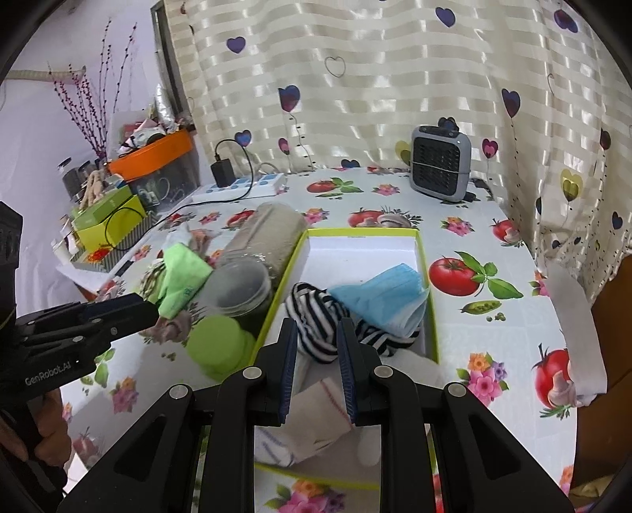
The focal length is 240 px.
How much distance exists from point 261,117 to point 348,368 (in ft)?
2.022

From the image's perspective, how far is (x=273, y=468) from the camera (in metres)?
0.126

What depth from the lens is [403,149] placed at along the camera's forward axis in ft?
1.628

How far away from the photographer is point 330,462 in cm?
14.2

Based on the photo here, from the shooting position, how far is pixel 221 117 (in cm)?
52.9

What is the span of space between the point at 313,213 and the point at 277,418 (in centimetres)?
38.8

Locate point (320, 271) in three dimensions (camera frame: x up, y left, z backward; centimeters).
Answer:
(-0.8, -0.7, -30.6)

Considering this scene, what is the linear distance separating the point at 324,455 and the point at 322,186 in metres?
0.499

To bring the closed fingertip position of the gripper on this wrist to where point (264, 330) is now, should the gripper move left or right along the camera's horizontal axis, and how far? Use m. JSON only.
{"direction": "left", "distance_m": 0.047}

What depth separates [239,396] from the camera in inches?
2.56

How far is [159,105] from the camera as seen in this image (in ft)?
1.690

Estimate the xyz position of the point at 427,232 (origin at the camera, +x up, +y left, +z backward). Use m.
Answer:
(0.049, -0.170, -0.336)

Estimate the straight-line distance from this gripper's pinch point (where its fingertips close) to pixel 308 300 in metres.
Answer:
0.084

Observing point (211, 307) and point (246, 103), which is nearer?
point (211, 307)

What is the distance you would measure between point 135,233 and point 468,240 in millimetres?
732

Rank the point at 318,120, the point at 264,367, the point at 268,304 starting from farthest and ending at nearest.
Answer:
the point at 318,120
the point at 268,304
the point at 264,367

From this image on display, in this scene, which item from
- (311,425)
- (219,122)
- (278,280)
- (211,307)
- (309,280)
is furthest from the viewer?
(219,122)

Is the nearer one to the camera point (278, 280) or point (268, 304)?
point (268, 304)

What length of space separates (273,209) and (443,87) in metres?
0.447

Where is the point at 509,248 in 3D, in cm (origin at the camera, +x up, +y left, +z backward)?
(2.5, -29.0, -27.4)

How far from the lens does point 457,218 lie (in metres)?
0.355

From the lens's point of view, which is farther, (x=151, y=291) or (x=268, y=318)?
(x=151, y=291)

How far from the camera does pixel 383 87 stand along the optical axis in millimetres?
407

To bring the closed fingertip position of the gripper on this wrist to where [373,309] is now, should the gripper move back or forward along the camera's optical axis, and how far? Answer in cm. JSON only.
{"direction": "forward", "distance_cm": 4.9}

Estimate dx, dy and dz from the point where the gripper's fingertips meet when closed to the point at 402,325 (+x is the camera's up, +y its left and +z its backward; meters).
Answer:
(-0.008, -0.064, -0.037)

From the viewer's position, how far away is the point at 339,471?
13.4 cm

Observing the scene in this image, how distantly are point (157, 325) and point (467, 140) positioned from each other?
56.1 cm
